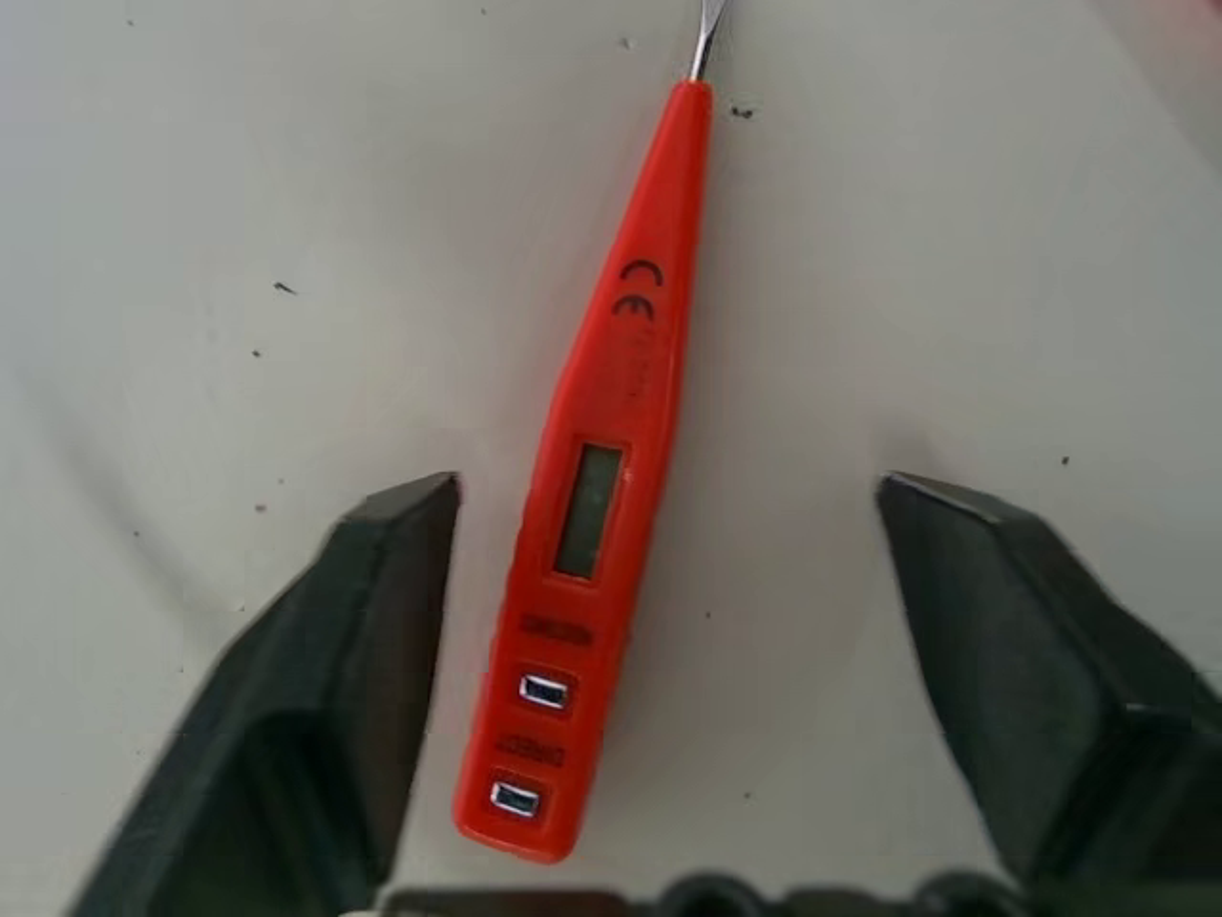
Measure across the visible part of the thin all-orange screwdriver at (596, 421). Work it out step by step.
True span ≈ 1.6 cm
Edge pixels: (551, 411), (673, 440)
Span in the image = √((673 − 551)² + (440 − 411)²) = 125 px
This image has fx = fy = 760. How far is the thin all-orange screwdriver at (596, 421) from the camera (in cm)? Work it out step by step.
Distance = focal length × true span ÷ span in the image = 760 × 1.6 ÷ 125 = 9.7 cm
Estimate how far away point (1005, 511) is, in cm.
8.3
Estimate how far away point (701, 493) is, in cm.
9.8
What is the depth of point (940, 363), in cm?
9.6
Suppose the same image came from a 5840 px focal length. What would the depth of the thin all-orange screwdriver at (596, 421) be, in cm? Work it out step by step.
Distance = focal length × true span ÷ span in the image = 5840 × 1.6 ÷ 125 = 74.8 cm
